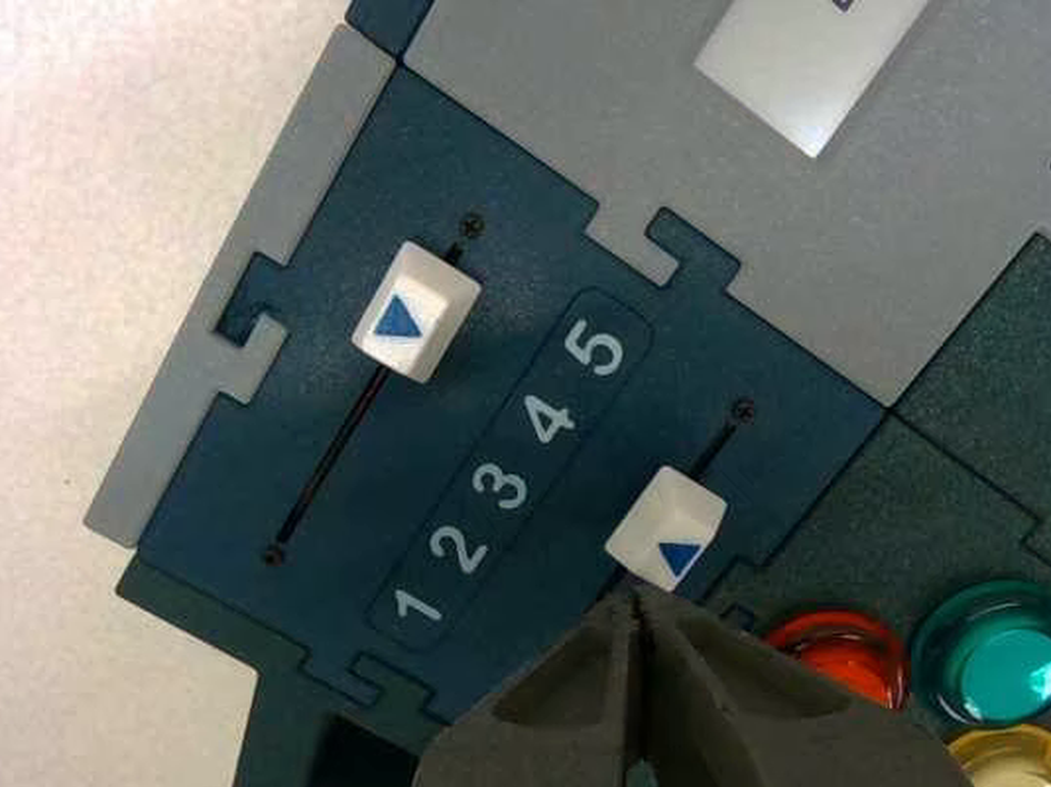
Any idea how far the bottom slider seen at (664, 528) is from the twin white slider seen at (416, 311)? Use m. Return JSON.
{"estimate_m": 0.05}

